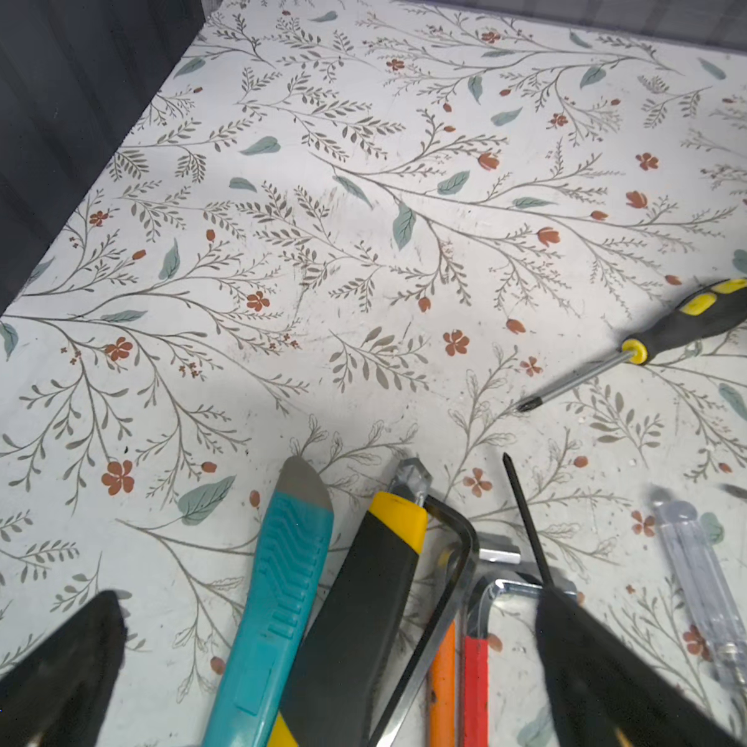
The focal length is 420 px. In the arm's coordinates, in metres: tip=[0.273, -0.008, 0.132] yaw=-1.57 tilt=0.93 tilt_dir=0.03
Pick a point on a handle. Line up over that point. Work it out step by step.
Handle: at (324, 717)
Where the gripper would land: (332, 607)
Gap right in the picture ≈ -0.003 m
Gap up in the picture ≈ -0.037 m
Picture right, in the arm's axes = (cos(yaw), sin(yaw)) = (cos(-1.57), sin(-1.57)) = (0.001, -1.000)
Picture up, in the arm's axes = (-sin(yaw), cos(yaw)) = (1.000, 0.001)
Move = gap right · picture right + gap up · picture up = -0.003 · (0.001, -1.000) + (-0.037) · (1.000, 0.001) = (-0.037, 0.003) m
New position = tip + move = (0.273, -0.008) + (-0.037, 0.003) = (0.236, -0.005) m
Distance to move = √((-0.037)² + 0.003²) = 0.037 m
Lined up before moving (within 0.02 m)? 0.037 ≥ 0.02, so no
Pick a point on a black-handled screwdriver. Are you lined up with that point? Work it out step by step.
Black-handled screwdriver: at (723, 304)
Where the gripper would land: (332, 607)
Gap right in the picture ≈ 0.224 m
Gap up in the picture ≈ 0.141 m
Picture right, in the arm's axes = (cos(yaw), sin(yaw)) = (cos(-1.57), sin(-1.57)) = (0.001, -1.000)
Picture up, in the arm's axes = (-sin(yaw), cos(yaw)) = (1.000, 0.001)
Move = gap right · picture right + gap up · picture up = 0.224 · (0.001, -1.000) + 0.141 · (1.000, 0.001) = (0.141, -0.224) m
New position = tip + move = (0.273, -0.008) + (0.141, -0.224) = (0.414, -0.232) m
Distance to move = √(0.141² + (-0.224)²) = 0.265 m
Lined up (within 0.02 m)? 0.265 ≥ 0.02, so no
